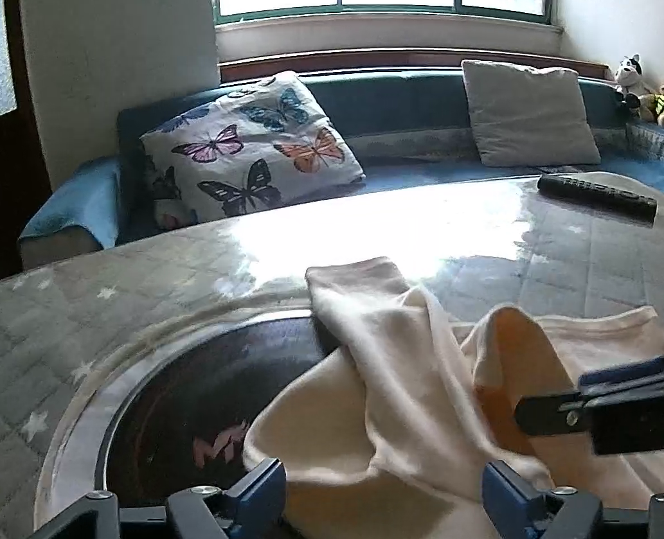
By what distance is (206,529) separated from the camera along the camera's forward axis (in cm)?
8.2

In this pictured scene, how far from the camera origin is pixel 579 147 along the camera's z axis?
5.976 feet

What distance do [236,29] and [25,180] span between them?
1.24 meters

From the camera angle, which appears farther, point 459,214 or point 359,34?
point 359,34

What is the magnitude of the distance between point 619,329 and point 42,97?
6.675 feet

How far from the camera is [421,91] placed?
1819 millimetres

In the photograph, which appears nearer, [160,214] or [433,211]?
[433,211]

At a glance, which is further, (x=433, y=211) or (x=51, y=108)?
(x=51, y=108)

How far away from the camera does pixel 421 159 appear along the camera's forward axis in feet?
6.14

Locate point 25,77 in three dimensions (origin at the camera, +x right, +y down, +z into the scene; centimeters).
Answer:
(-124.1, -82.9, 152.3)

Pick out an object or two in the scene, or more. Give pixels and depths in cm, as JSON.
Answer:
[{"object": "butterfly pillow", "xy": [253, 153], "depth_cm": 146.2}, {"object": "dark round plate", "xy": [177, 403], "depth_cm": 28.5}, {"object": "plain grey pillow", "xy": [530, 111], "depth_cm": 180.6}, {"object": "cream garment", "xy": [415, 415], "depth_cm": 22.4}, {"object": "black remote", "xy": [598, 196], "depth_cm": 54.3}, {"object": "blue sofa", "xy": [415, 107], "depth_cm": 183.8}]

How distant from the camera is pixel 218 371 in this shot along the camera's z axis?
0.31 meters

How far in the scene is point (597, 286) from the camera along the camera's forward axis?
36.7 cm

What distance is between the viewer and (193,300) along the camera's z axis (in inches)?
15.43

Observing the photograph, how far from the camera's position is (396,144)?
73.47 inches

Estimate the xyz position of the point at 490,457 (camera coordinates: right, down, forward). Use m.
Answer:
(0.073, 0.085, 0.198)

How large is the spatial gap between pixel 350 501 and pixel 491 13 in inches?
119.36

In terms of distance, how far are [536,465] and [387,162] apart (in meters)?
1.74
